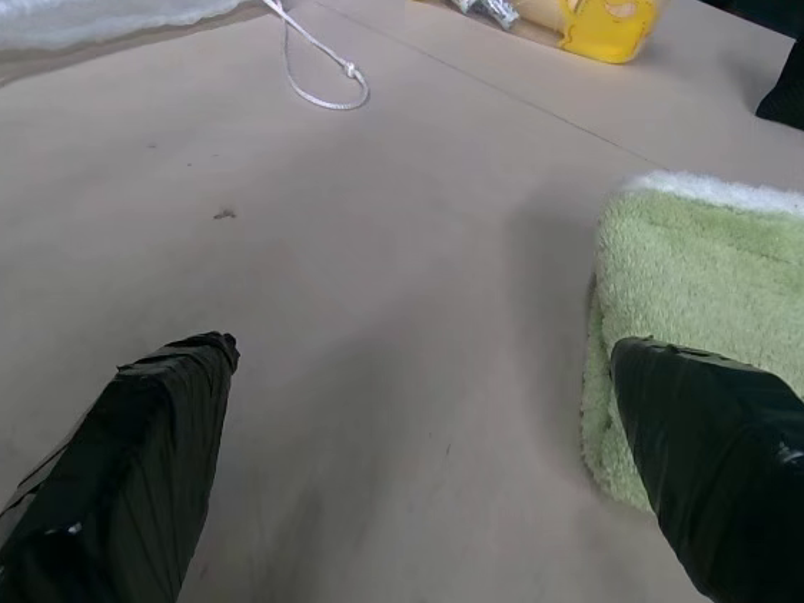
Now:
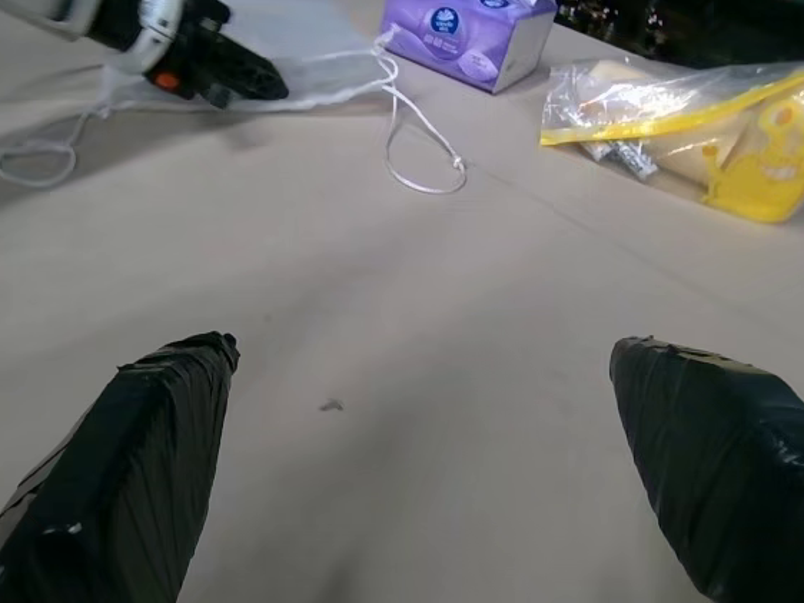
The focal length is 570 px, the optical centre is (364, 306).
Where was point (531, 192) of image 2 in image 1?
[404, 39]
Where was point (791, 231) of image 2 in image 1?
[637, 69]
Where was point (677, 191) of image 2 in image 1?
[538, 37]
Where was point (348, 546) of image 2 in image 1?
[257, 315]
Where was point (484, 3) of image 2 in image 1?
out of view
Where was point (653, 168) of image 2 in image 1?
[514, 15]
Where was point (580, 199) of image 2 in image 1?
[450, 45]
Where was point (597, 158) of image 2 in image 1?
[464, 9]
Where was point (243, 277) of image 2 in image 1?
[123, 114]
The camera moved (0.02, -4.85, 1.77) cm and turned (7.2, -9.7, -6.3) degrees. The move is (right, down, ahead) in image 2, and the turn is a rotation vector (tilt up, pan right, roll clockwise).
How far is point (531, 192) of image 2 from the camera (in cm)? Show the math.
Match in image 1: (404, 39)
Lens distortion: small
Without the rotation = (404, 39) rotated by (-7.2, 9.7, 6.3) degrees = (524, 126)
Disparity in y = 126 - 192 = -66 px
Pixels from centre = 126 - 306 = -180 px
Depth = (focal length * move down - pixels from centre * move ahead) / disparity = (570 * (-4.85) - (-180) * 1.77) / (-66) = (-2764.5 - (-318.6)) / (-66) = -2445.9 / (-66) = 37.1 cm
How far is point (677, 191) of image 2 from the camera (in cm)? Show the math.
Match in image 1: (538, 37)
Lens distortion: small
Without the rotation = (538, 37) rotated by (-7.2, 9.7, 6.3) degrees = (665, 130)
Disparity in y = 130 - 191 = -61 px
Pixels from centre = 130 - 306 = -176 px
Depth = (focal length * move down - pixels from centre * move ahead) / disparity = (570 * (-4.85) - (-176) * 1.77) / (-61) = (-2764.5 - (-311.52)) / (-61) = -2452.98 / (-61) = 40.2 cm
